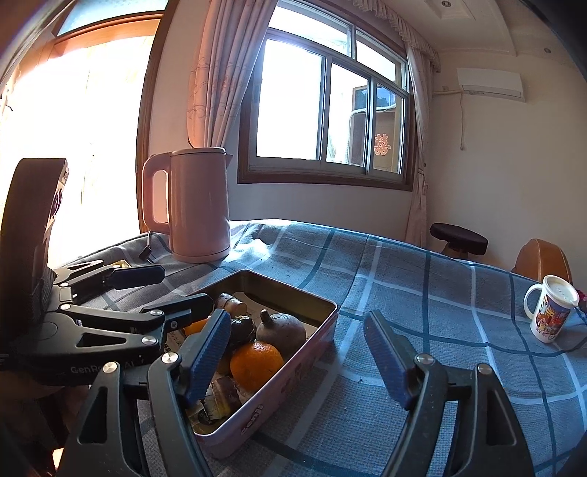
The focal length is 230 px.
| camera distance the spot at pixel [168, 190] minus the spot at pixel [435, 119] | -1471 mm |
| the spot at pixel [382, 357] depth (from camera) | 91 mm |
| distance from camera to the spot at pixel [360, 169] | 1745 mm |
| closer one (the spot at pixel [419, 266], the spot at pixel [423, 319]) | The spot at pixel [423, 319] |
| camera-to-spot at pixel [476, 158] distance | 1638 mm |
